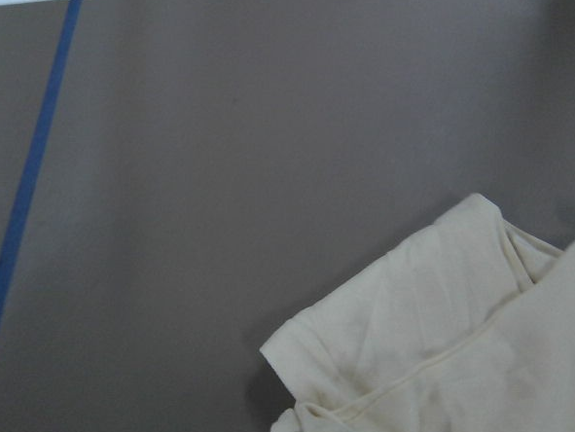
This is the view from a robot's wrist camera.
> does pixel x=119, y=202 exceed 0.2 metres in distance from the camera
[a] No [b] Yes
[b]
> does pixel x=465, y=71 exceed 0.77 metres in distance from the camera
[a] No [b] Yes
[a]
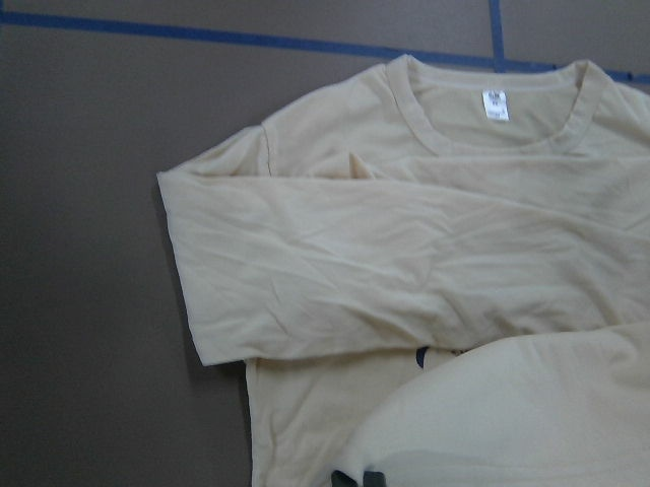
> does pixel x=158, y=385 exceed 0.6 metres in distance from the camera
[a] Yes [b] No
[b]
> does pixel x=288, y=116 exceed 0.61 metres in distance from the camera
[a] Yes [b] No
[b]
